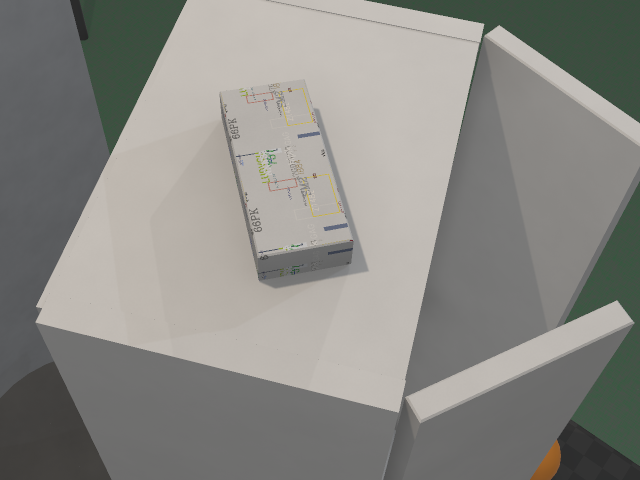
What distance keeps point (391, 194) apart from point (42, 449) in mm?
697

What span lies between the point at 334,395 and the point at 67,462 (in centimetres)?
69.0

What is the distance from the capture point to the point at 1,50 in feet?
3.757

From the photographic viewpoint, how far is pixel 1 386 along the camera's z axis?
5.193 ft

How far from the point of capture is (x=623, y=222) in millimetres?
2197

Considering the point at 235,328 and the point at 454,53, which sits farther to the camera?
the point at 454,53

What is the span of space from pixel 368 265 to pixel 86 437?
26.78 inches

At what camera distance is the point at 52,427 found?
1035mm

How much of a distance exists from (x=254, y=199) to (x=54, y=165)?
99.3 cm

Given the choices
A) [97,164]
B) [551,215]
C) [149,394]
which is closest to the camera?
[149,394]

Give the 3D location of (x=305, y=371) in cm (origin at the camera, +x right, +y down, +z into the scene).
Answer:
(-0.7, 6.0, 41.8)

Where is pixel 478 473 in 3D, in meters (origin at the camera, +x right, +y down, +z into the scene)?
(0.094, 0.139, 0.540)

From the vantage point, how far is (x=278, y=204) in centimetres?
44.2

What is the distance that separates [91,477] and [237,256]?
64.4 cm

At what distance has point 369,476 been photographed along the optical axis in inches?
19.04

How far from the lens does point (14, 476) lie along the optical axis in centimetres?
99.9

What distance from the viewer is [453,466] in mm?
498

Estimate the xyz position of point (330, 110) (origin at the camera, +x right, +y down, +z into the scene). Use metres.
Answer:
(0.006, -0.072, 0.507)

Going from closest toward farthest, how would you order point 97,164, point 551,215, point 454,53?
1. point 454,53
2. point 551,215
3. point 97,164

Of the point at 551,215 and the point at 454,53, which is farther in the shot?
the point at 551,215

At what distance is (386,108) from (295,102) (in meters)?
0.058

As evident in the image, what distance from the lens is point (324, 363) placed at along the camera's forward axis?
16.54 inches
